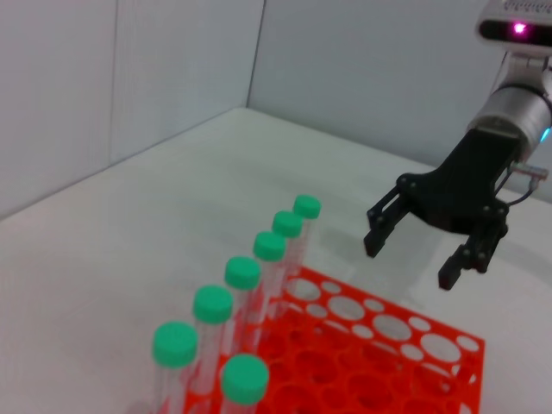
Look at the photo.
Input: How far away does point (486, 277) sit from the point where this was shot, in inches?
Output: 23.4 inches, roughly.
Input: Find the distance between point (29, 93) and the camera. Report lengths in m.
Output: Looks like 0.484 meters.
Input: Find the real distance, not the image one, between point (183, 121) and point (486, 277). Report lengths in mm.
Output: ~458 millimeters
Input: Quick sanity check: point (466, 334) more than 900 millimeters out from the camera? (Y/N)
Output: N
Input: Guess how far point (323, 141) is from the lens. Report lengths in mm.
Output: It's roughly 879 millimeters from the lens.
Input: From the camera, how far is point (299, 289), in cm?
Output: 48.2 centimeters or so.
